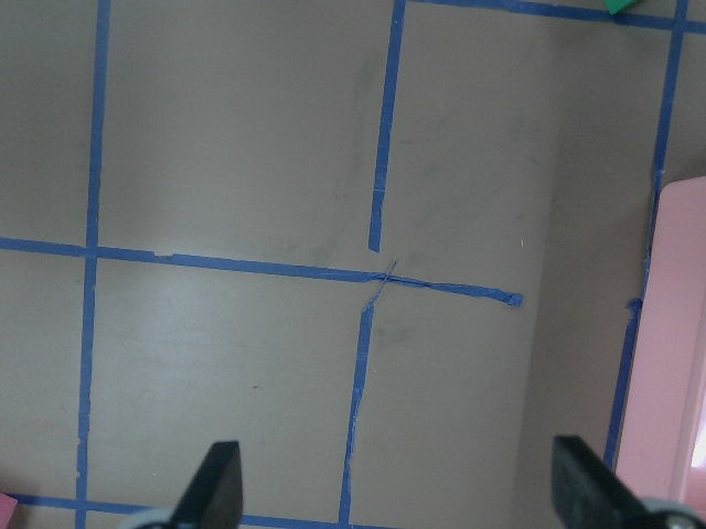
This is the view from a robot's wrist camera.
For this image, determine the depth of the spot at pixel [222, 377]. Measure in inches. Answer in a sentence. The distance between the camera and the spot at pixel [222, 377] comes out to 18.0 inches.
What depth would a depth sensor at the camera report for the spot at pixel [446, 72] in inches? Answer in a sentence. The camera is separated from the spot at pixel [446, 72] by 16.7 inches.
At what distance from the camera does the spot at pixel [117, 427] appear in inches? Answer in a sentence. The range from the camera to the spot at pixel [117, 427] is 18.2 inches.
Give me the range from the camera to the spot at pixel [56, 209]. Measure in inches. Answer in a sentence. Seen from the camera, the spot at pixel [56, 209] lies at a depth of 17.2 inches.
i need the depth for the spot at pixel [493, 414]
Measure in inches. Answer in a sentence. From where the picture was taken, the spot at pixel [493, 414] is about 18.3 inches away.
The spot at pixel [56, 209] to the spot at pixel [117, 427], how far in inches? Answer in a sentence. The spot at pixel [117, 427] lies at a distance from the spot at pixel [56, 209] of about 7.9 inches.
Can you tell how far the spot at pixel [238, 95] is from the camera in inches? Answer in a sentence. From where the picture was taken, the spot at pixel [238, 95] is about 16.8 inches away.
